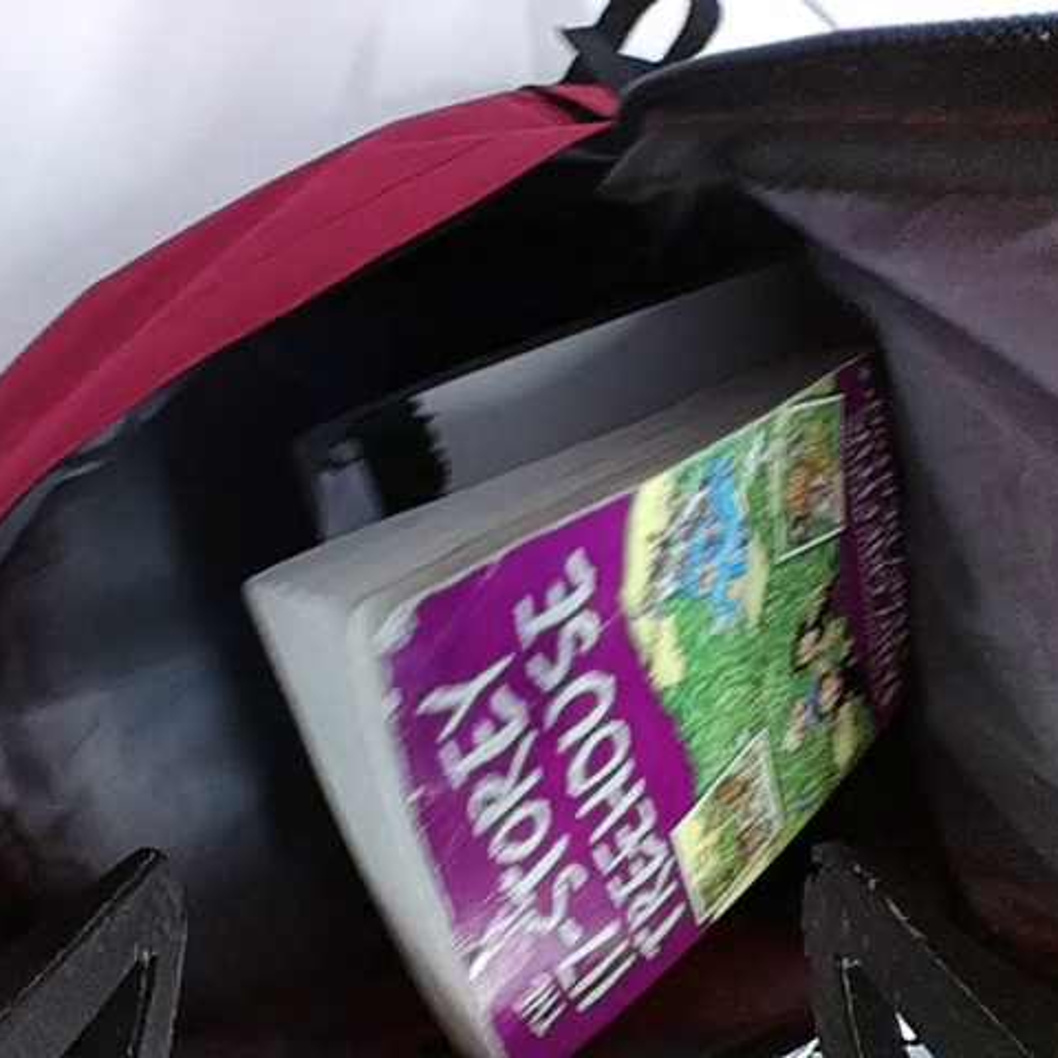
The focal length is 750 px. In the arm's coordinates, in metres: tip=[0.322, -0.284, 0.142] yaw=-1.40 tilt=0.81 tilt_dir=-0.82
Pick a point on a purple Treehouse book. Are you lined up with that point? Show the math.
Purple Treehouse book: pixel (699, 730)
Where the gripper would land if it went straight down: (429, 850)
Offset right in the image ≈ 0.071 m
Offset up in the image ≈ 0.004 m
Image right, in the arm's axes = (cos(yaw), sin(yaw)) = (cos(-1.40), sin(-1.40)) = (0.170, -0.985)
Image up, in the arm's axes = (-sin(yaw), cos(yaw)) = (0.985, 0.170)
Move = offset right · image right + offset up · image up = 0.071 · (0.170, -0.985) + 0.004 · (0.985, 0.170) = (0.016, -0.069) m
Target = tip + move = (0.322, -0.284) + (0.016, -0.069) = (0.338, -0.353) m
Length of the move = √(0.016² + (-0.069)²) = 0.071 m
Lined up (within 0.02 m)? 0.071 ≥ 0.02, so no
